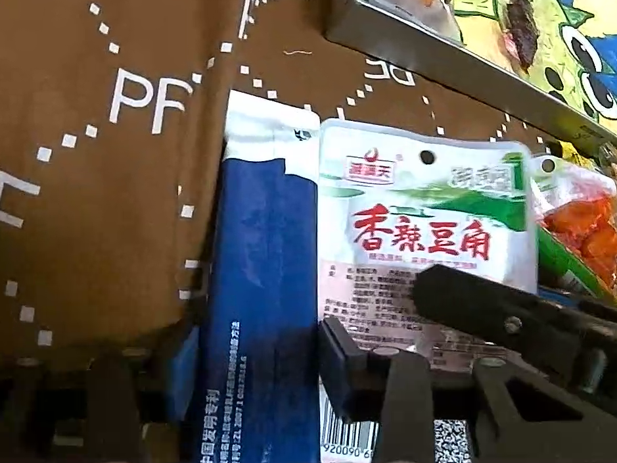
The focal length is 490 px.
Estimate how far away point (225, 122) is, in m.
0.18
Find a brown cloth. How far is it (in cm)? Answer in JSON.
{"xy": [6, 74], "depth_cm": 14.0}
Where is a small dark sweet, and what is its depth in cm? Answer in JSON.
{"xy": [519, 28], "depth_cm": 28.7}
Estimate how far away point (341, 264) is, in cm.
17.6
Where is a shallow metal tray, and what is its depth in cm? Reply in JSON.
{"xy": [473, 67], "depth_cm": 23.6}
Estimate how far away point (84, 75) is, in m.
0.15
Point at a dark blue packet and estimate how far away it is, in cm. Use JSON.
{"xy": [263, 258], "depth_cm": 15.2}
